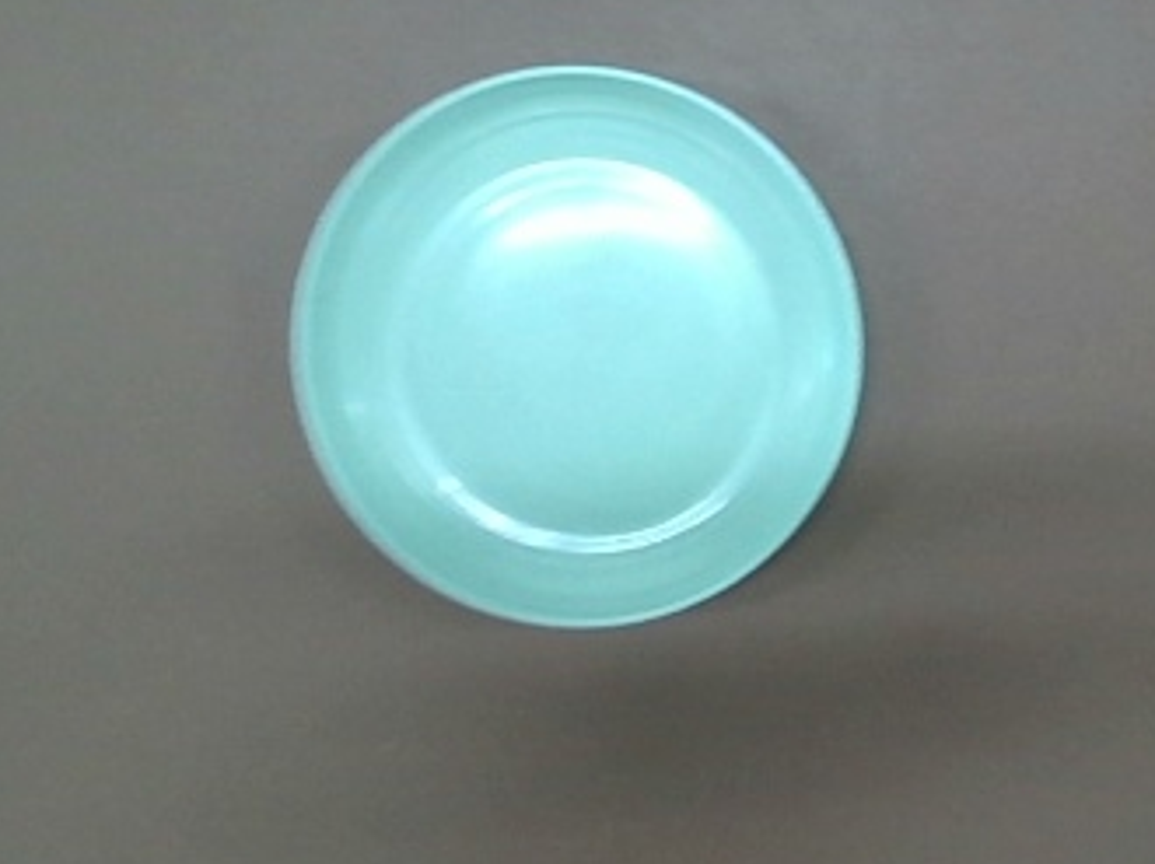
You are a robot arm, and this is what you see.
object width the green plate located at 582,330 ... 7.8 inches
